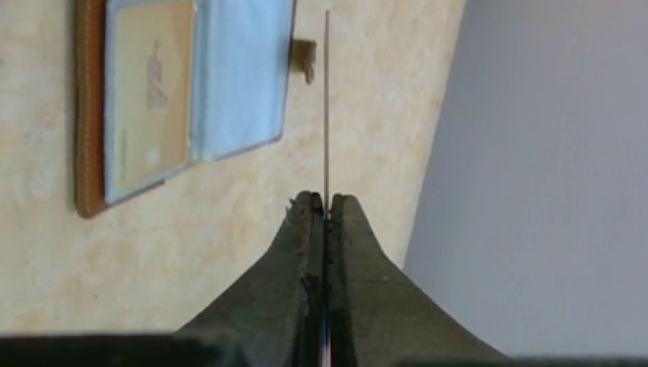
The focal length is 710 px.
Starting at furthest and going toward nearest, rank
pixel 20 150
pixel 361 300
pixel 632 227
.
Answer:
pixel 632 227 → pixel 20 150 → pixel 361 300

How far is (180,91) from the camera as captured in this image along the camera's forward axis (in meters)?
0.346

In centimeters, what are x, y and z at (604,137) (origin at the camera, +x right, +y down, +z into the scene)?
(31.6, -5.3, 79.6)

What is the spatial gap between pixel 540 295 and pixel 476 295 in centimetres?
7.5

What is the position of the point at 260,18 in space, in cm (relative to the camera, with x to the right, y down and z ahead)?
(-3.5, -9.0, 38.1)

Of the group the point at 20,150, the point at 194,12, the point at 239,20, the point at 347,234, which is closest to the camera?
the point at 347,234

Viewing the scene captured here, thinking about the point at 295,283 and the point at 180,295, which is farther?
the point at 180,295

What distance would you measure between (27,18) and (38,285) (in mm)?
116

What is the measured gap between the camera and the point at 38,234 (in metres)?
0.302

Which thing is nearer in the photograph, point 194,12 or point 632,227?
point 194,12

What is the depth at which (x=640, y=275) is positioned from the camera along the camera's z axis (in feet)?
2.587

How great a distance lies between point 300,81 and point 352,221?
1.172ft

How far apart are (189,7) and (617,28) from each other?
0.605 m

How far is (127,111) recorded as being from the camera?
316mm

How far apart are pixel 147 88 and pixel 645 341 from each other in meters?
0.672

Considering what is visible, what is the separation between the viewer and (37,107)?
282 millimetres

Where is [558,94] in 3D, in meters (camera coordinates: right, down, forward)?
(0.271, -0.103, 0.814)

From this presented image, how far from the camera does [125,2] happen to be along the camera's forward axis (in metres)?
0.294

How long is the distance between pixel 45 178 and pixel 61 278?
51 millimetres

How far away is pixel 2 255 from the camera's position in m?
0.289

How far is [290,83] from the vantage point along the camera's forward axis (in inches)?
18.23

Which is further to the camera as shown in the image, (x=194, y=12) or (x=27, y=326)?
(x=194, y=12)

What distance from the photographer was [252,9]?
14.67 inches
